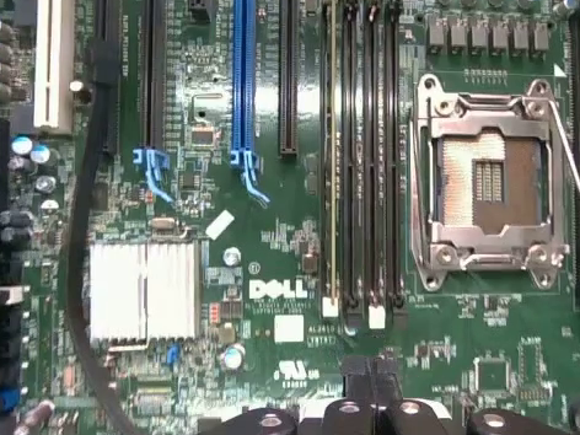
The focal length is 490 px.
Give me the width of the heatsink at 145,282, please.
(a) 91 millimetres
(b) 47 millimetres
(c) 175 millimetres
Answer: b
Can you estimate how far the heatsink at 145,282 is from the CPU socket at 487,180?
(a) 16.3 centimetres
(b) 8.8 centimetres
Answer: a
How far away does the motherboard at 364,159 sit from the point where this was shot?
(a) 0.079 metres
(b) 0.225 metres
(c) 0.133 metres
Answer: b
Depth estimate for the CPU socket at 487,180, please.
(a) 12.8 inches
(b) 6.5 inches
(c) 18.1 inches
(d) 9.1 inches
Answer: d
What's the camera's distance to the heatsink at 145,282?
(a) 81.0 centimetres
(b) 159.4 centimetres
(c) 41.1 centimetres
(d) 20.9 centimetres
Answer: d
